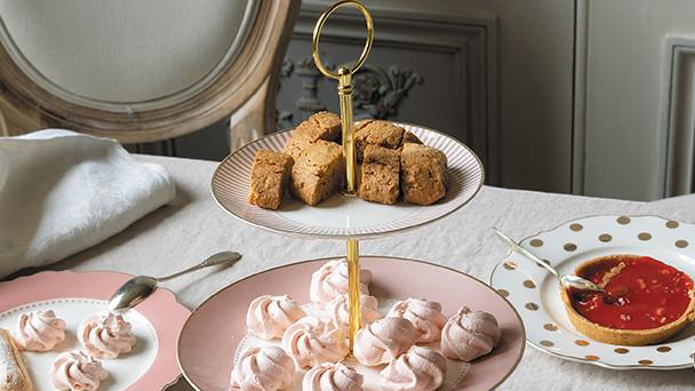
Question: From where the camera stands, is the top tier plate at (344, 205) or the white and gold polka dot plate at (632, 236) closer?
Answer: the top tier plate

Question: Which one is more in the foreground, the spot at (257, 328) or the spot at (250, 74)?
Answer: the spot at (257, 328)

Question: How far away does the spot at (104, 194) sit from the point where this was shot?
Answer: 165 centimeters

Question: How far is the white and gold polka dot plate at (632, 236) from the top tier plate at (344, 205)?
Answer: 48 centimeters

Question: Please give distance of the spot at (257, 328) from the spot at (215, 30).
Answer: 83 centimeters

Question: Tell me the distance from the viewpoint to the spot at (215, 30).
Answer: 200 centimeters

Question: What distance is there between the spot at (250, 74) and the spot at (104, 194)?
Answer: 37 centimeters

